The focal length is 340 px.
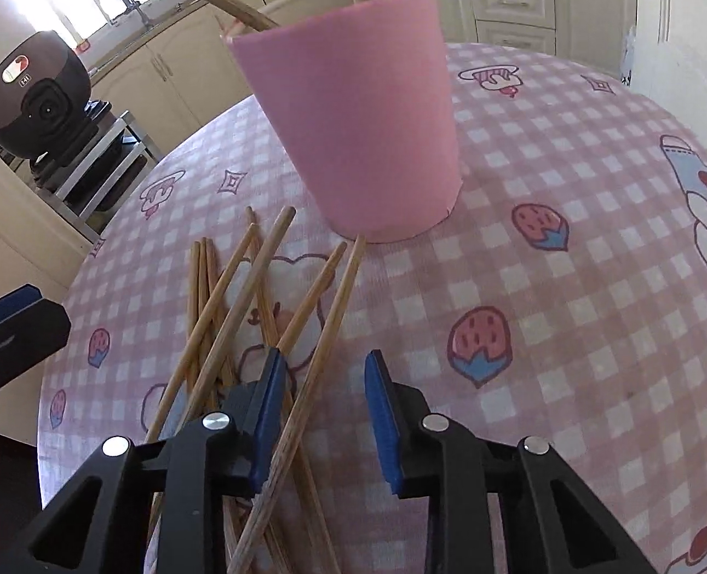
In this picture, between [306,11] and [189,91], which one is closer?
[306,11]

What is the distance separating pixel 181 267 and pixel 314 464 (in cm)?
14.3

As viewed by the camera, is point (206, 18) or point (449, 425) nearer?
point (449, 425)

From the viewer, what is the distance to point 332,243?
168 mm

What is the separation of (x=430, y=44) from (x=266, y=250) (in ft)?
0.38

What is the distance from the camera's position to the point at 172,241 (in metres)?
0.21

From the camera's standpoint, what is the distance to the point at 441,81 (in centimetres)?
10.4

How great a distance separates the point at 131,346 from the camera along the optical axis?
171mm

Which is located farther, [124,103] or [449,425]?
[124,103]

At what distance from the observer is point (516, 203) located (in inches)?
5.94

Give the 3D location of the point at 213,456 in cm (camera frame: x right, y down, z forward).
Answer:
(-3.1, 4.0, 6.7)

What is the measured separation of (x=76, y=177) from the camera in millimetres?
558

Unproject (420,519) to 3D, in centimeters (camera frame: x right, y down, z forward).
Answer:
(2.6, 8.2, 9.8)

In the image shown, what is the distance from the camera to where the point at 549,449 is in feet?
0.22

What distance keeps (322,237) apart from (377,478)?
4.60 inches

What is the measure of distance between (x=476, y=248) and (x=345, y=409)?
89mm

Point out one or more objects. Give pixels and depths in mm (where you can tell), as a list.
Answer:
- black appliance (34, 94)
- cup (352, 121): 103 mm

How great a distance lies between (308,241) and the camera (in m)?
0.17
